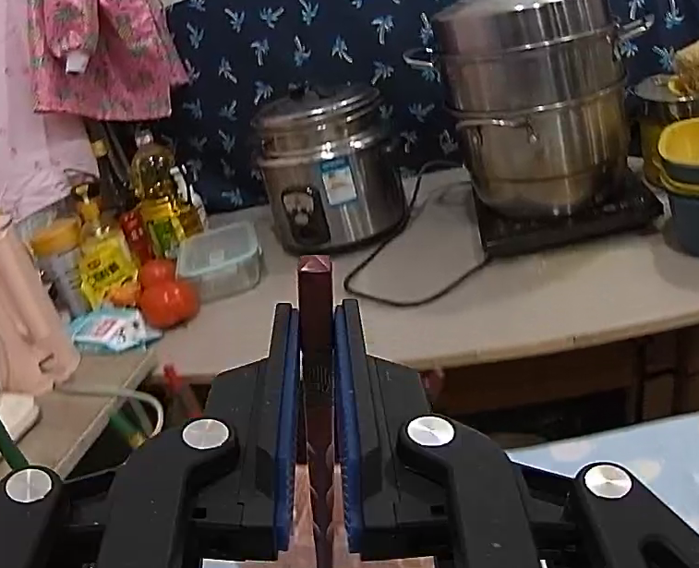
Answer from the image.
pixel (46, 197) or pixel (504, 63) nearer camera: Pixel (504, 63)
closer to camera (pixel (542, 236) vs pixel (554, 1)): Pixel (554, 1)
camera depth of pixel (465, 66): 29.4 inches
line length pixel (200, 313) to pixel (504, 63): 24.0 inches
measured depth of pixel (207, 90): 47.3 inches
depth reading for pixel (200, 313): 36.5 inches
